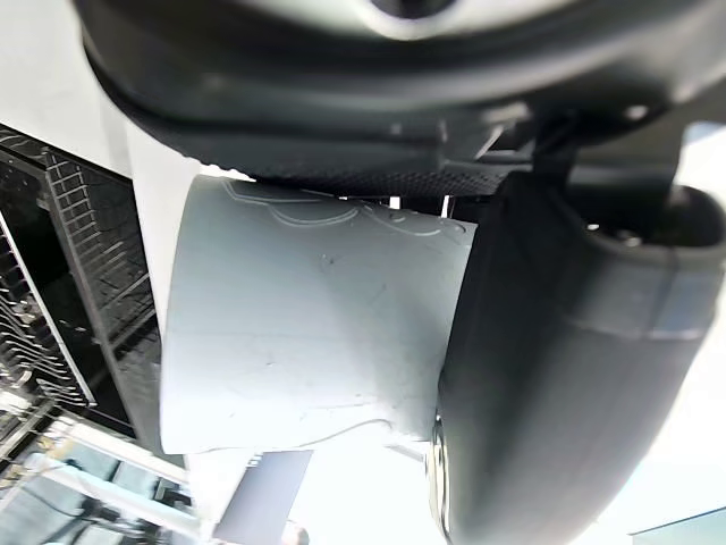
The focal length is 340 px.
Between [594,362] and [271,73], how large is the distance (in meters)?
0.055

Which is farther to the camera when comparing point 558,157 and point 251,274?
point 251,274

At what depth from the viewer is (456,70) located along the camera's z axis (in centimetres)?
4.1

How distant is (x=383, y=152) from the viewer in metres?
0.054

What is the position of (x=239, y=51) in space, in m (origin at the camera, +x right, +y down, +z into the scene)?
(-0.017, -0.029, 0.041)

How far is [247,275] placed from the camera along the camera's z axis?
70 millimetres

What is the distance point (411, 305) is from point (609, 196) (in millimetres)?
42

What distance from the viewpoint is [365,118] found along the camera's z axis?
47 mm

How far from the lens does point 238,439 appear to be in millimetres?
68

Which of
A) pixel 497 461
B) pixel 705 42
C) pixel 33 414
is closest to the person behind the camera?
pixel 705 42

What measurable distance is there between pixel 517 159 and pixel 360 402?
54 mm

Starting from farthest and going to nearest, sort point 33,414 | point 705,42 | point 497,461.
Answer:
point 33,414, point 497,461, point 705,42

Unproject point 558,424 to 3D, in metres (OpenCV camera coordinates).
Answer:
(0.026, 0.019, 0.048)

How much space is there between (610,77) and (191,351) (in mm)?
78

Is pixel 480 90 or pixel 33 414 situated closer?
pixel 480 90

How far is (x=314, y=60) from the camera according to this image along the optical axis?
4.1cm

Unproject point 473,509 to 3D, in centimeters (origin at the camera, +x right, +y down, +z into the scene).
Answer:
(1.8, 4.1, 6.2)

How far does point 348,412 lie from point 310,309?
0.075 feet

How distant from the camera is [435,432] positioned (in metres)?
0.074

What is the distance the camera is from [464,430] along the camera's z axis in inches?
2.44

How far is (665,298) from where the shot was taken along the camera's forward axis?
37 mm

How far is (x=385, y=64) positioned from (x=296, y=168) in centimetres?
2.9

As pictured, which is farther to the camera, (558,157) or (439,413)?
(439,413)
